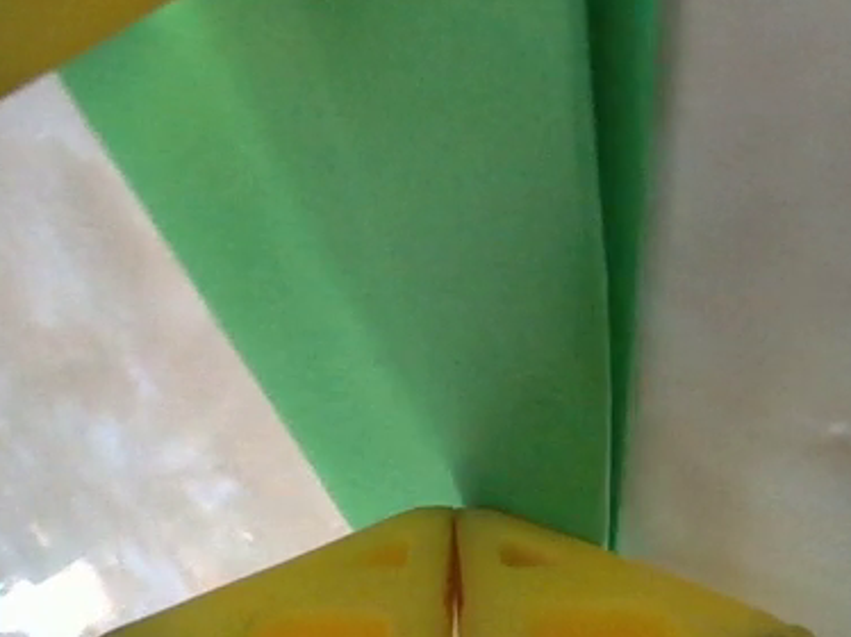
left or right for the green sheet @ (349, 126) Looks like left.
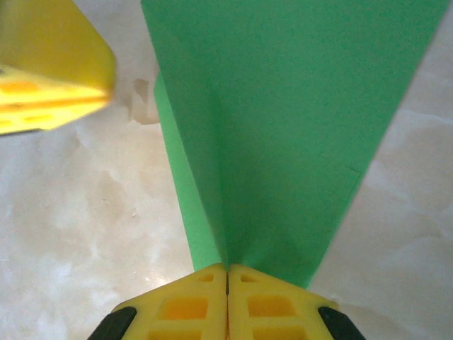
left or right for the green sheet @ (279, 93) Looks like right.
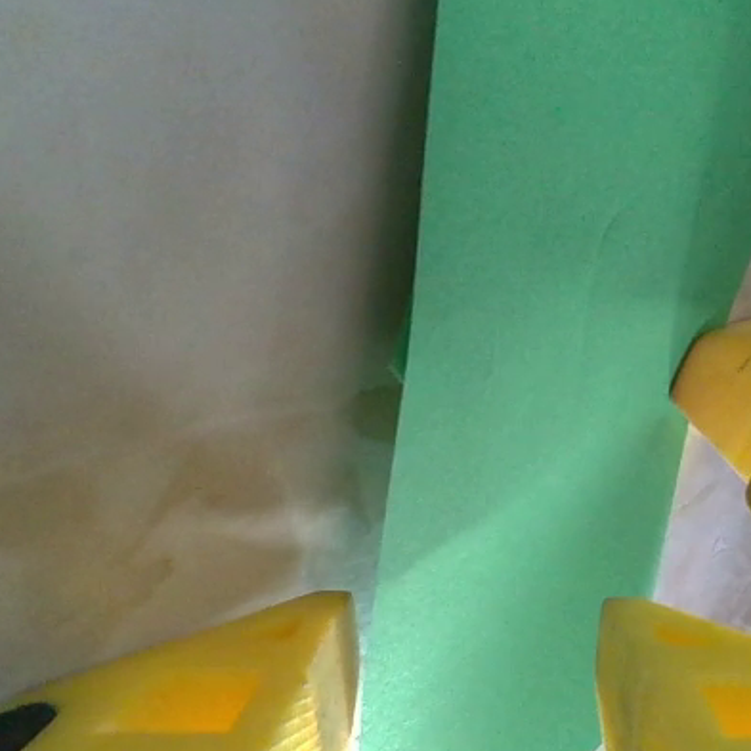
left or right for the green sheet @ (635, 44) Looks like right.
